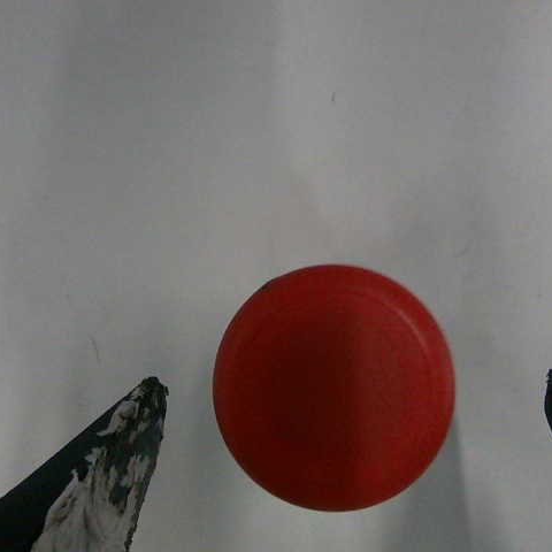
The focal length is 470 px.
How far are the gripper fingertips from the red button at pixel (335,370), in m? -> roughly 0.024 m
